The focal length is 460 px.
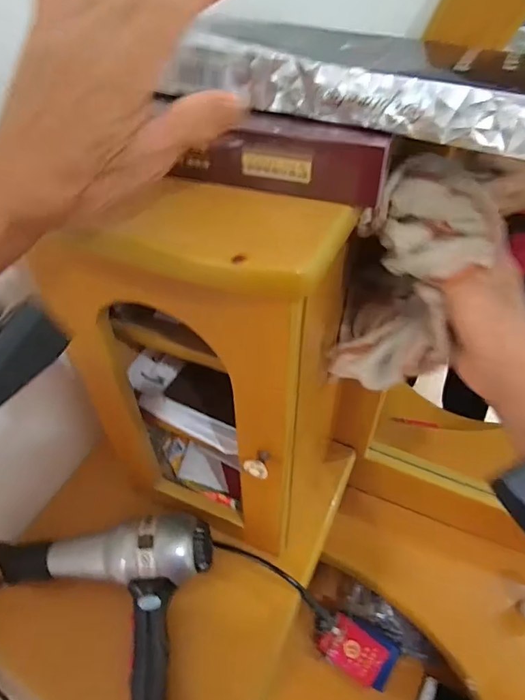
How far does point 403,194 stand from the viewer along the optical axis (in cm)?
30.2

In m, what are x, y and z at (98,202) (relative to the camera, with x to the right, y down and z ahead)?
(-0.084, -0.076, 0.239)

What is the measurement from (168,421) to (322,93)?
1.206ft

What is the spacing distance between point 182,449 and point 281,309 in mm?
417

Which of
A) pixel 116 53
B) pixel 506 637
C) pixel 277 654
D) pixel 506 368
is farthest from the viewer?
pixel 506 637

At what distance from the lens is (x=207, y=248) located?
0.296 meters

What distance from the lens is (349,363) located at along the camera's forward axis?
366mm

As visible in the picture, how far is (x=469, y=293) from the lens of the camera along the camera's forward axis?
308mm

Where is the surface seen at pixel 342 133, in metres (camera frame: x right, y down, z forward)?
(0.049, -0.133, 0.288)

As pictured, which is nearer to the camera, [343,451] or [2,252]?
[2,252]

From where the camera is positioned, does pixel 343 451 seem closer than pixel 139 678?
No

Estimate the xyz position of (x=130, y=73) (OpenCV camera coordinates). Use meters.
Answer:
(-0.062, -0.129, 0.221)

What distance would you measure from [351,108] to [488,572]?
0.666m

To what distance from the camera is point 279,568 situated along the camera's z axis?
1.864 feet

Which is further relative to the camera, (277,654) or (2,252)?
(277,654)

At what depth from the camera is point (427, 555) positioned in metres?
0.708

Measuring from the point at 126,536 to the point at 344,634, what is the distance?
404 mm

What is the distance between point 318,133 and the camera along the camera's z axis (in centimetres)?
29.3

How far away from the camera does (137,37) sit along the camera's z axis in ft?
0.708

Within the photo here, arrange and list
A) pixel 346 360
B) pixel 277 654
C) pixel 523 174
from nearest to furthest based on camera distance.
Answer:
pixel 346 360 < pixel 523 174 < pixel 277 654

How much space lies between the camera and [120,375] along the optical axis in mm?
480

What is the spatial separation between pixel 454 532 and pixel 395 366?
483 mm

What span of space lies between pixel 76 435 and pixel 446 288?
22.50 inches
